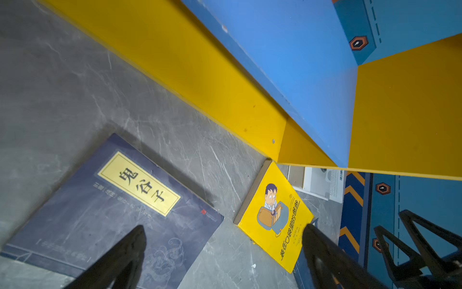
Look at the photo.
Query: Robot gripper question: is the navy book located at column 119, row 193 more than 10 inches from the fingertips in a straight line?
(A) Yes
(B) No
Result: (B)
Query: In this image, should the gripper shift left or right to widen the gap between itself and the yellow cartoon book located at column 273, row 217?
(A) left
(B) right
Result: (A)
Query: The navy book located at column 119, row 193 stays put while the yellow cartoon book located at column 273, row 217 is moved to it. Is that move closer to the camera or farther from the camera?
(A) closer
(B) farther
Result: (A)
